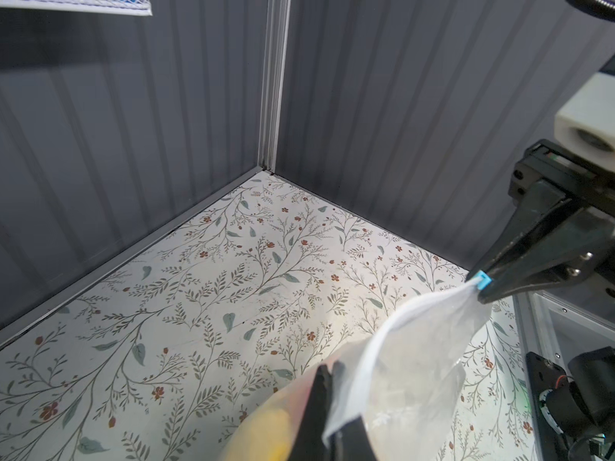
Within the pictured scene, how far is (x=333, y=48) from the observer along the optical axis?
56.5 centimetres

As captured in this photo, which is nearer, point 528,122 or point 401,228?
point 528,122

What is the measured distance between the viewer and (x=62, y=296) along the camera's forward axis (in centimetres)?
42.1

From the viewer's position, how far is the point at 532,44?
407 millimetres

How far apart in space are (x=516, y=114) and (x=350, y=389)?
60.2 cm

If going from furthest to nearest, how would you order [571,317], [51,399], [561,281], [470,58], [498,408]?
[571,317]
[470,58]
[498,408]
[51,399]
[561,281]

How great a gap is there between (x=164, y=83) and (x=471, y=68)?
1.785ft

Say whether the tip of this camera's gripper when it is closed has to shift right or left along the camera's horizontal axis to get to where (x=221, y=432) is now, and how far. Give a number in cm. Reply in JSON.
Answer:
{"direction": "left", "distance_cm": 11.2}

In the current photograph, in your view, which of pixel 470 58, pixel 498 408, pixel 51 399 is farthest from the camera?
pixel 470 58

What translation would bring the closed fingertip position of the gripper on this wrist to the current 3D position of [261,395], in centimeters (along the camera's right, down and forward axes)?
(-6.9, 16.0, 26.8)

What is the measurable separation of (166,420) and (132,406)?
0.045 meters

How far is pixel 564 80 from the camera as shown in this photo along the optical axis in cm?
40.7

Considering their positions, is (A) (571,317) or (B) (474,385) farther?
(A) (571,317)

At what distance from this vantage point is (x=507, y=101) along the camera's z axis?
45.9 centimetres

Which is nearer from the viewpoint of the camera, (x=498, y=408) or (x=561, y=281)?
(x=561, y=281)

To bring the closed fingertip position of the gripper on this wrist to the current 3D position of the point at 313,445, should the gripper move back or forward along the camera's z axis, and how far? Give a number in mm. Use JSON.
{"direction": "back", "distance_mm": 33}

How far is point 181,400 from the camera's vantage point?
0.346 m

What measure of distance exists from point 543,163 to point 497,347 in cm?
44.9

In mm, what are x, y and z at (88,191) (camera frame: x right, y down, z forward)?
(-322, -54, 413)

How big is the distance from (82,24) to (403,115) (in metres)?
0.530

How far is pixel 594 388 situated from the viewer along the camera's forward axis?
319 mm

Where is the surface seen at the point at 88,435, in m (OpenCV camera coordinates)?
(-0.242, 0.214, 0.311)

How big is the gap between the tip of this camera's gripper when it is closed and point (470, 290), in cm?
12.1

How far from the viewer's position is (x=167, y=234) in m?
0.543

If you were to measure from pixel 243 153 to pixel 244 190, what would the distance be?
0.367 feet

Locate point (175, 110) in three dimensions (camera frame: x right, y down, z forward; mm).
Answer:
(-230, -198, 479)

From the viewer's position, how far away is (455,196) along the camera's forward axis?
0.592 m
